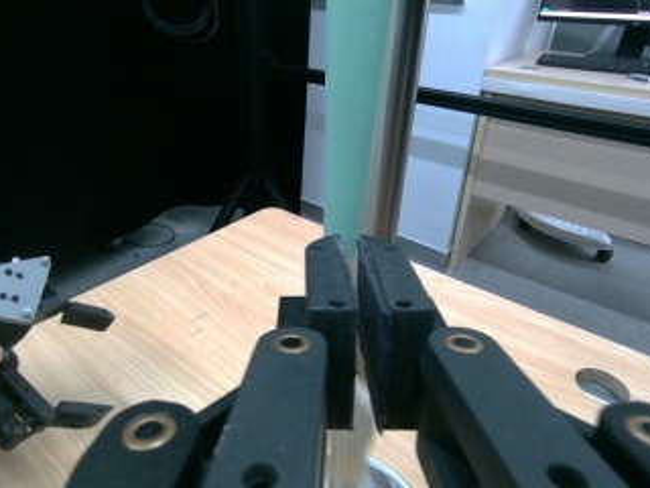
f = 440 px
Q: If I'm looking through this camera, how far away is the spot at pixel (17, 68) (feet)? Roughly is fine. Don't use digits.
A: four feet
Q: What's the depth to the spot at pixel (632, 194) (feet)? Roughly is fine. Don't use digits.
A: four feet
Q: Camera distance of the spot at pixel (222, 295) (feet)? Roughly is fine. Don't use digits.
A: two feet
